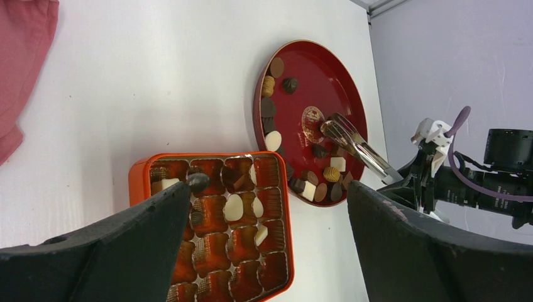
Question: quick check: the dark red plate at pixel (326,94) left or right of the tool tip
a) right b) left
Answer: a

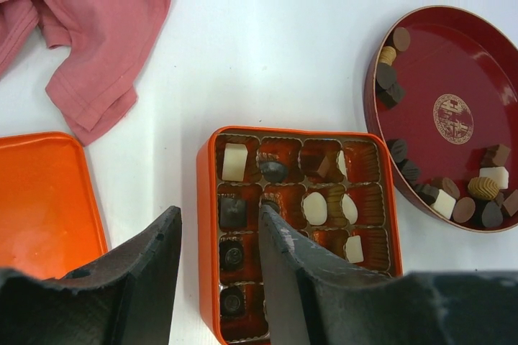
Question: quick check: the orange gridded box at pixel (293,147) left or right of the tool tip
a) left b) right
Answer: b

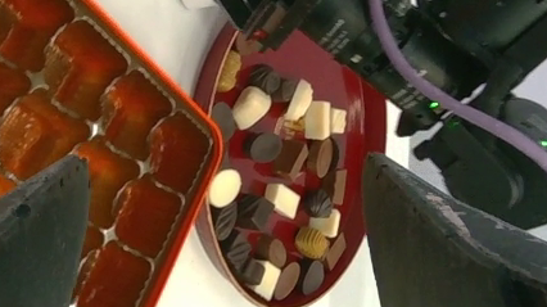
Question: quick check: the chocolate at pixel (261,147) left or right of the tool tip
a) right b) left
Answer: a

